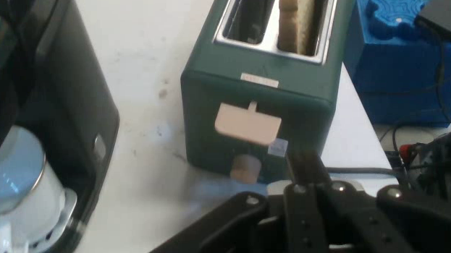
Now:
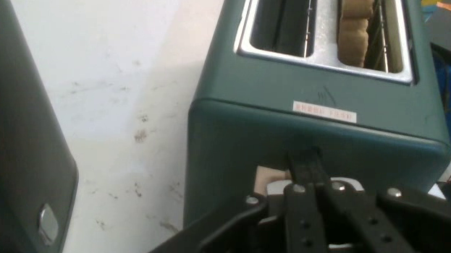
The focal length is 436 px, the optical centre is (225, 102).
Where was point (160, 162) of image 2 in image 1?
[176, 112]
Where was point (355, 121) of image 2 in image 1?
[276, 86]
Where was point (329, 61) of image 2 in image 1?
[269, 47]
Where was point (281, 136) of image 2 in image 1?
[234, 94]
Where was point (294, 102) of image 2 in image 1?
[242, 73]
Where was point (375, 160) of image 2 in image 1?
[289, 110]
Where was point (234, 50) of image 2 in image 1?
[213, 39]
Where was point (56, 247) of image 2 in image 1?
[104, 163]
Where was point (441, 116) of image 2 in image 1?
[333, 84]
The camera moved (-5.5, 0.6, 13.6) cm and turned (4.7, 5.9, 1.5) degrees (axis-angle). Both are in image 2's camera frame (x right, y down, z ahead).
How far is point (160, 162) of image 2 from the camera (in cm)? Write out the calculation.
In image 1: (176, 112)
Lens distortion: small
Corrected for the turn = (176, 112) rotated by (-4.7, -5.9, -1.5) degrees = (130, 150)
Shift in x = 130 - 160 = -30 px
Pixels from centre = 130 - 225 = -95 px
Depth = (focal length × move right - pixels from centre × move ahead) / shift = (436 × (-5.5) - (-95) × 13.6) / (-30) = (-2398 - (-1292)) / (-30) = -1106 / (-30) = 36.9 cm
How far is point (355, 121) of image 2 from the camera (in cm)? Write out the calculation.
In image 1: (276, 86)
Lens distortion: small
Corrected for the turn = (276, 86) rotated by (-4.7, -5.9, -1.5) degrees = (231, 121)
Shift in x = 231 - 355 = -124 px
Pixels from centre = 231 - 225 = 6 px
Depth = (focal length × move right - pixels from centre × move ahead) / shift = (436 × (-5.5) - 6 × 13.6) / (-124) = (-2398 - 81.6) / (-124) = -2479.6 / (-124) = 20.0 cm
